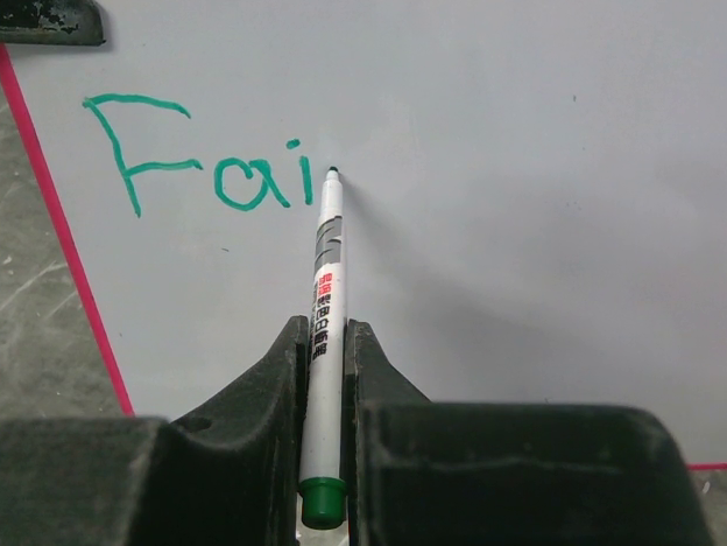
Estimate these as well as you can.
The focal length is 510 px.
### How far is the surface at (x=480, y=340) from where the picture was taken? Give it in m. Leave out the unit.
0.258

### the depth at the surface at (x=679, y=98)? Give it in m. Leave out the unit.
0.191

### Is the surface at (x=119, y=303) nearer the camera than the green marker near (x=327, y=261), or is it the reverse?
green marker near (x=327, y=261)

### What distance separates the surface at (x=649, y=70) from the camera? Give it in m. Leave out the unit.
0.184

### From where the camera sits, does the surface at (x=513, y=196) lie nearer than the surface at (x=291, y=74)?
No

### Depth reading at the surface at (x=66, y=65)? Give it in m. Leave out the unit.
0.172

### How far from the green marker near (x=327, y=261) is the surface at (x=291, y=74)? Give it in m. Leave out the unit.
0.074

